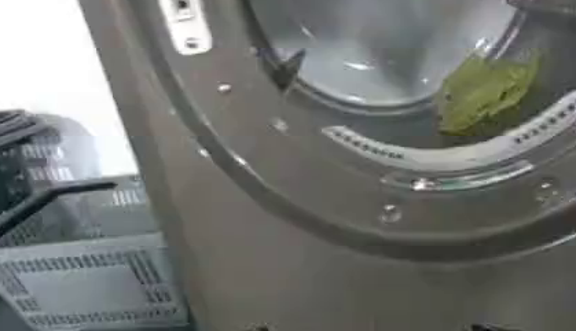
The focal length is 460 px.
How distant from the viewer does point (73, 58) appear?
0.097m

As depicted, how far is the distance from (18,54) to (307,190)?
8.5 centimetres

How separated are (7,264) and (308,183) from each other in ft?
0.178

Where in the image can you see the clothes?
(487,89)

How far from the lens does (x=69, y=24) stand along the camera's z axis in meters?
0.095

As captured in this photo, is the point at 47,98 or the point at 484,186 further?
the point at 47,98

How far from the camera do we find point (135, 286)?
0.068 metres

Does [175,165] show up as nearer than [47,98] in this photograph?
Yes

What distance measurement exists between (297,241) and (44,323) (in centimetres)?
5.8

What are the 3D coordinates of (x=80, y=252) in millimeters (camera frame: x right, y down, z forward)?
(-28, 12, 65)

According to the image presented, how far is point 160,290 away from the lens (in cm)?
6.8

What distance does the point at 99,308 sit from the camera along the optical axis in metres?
0.072

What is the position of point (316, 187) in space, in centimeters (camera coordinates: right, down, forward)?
(0.2, 0.2, 3.7)

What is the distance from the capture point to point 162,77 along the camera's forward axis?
0.035 meters

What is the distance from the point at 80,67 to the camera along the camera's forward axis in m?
0.098

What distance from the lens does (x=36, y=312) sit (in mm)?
75

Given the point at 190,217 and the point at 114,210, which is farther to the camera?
the point at 114,210
